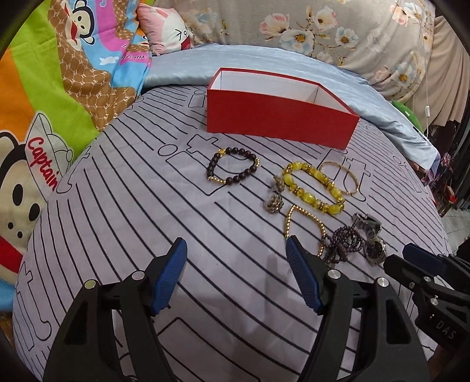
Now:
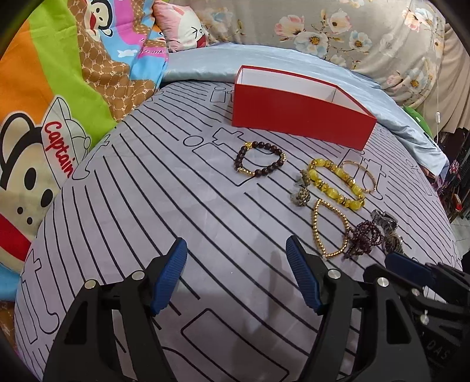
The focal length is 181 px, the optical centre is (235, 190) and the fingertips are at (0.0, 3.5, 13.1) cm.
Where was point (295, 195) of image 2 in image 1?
[267, 202]
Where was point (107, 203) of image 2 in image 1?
[87, 216]
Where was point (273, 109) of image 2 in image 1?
[249, 113]
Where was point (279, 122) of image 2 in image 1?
[255, 125]
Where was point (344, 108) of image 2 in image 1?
[323, 108]
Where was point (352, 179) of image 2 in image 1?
[332, 181]
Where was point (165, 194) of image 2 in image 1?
[139, 206]
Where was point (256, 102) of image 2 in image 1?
[230, 107]
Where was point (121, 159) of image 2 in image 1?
[99, 172]
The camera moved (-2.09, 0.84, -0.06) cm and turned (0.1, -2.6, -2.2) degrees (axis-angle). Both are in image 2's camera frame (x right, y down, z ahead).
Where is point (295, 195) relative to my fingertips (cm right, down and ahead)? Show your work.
Same point in image 1: (267, 202)
Lens distortion: too large to triangulate
Depth ≈ 17.7 cm
Right of the camera ≈ 6.2 cm
Down from the camera ≈ 0.4 cm
From the fingertips = (right, down, depth) - fingertips = (6.2, 0.4, 17.7) - (0.0, 3.5, 13.1) = (6.2, -3.1, 4.6) cm
Is that point where the fingertips would close? no
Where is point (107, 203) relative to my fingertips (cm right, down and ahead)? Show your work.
Same point in image 1: (87, 216)
Lens distortion: too large to triangulate
Depth ≈ 14.8 cm
Right of the camera ≈ -12.7 cm
Down from the camera ≈ 1.3 cm
From the fingertips = (right, down, depth) - fingertips = (-12.7, 1.3, 14.8) - (0.0, 3.5, 13.1) = (-12.7, -2.2, 1.7) cm
Is that point where the fingertips would close? no
